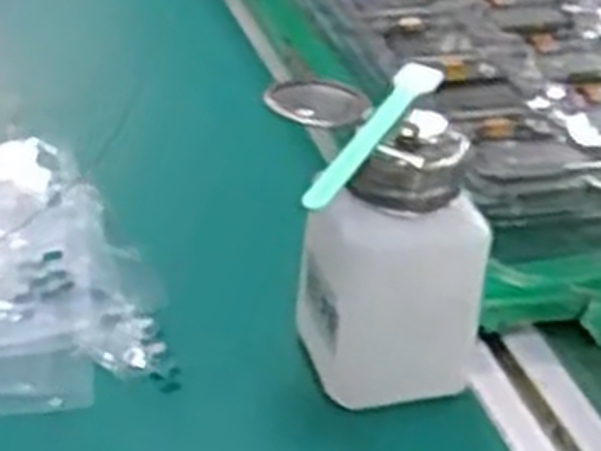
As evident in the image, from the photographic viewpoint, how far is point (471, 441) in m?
0.456

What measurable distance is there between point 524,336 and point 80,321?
17.2cm

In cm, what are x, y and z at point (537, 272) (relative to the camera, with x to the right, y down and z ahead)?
(9.3, 1.9, 51.9)

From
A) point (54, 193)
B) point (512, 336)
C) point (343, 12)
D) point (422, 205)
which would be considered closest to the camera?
point (422, 205)

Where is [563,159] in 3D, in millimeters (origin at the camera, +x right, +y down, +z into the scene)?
(114, -29, 574)

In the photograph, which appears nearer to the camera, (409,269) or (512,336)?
(409,269)

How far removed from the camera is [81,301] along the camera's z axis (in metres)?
0.508

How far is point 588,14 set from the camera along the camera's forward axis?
2.290ft

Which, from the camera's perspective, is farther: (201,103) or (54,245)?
(201,103)

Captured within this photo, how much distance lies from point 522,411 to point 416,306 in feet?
0.206

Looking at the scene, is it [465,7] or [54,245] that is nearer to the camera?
[54,245]

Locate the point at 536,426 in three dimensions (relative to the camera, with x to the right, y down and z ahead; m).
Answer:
(0.084, 0.072, 0.470)

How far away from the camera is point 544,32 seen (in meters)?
0.672

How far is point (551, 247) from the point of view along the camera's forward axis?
53.3 centimetres

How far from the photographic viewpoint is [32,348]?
481mm

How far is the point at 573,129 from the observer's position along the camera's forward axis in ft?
1.948

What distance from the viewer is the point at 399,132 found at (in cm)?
42.7

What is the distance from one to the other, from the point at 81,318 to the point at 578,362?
0.631 ft

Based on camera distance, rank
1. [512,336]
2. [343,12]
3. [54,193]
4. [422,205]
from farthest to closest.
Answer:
[343,12], [54,193], [512,336], [422,205]

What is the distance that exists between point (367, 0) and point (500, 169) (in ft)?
0.578

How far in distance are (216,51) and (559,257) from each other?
277 mm

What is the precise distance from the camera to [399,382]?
46.5 centimetres

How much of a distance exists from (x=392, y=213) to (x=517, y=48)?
0.830 ft
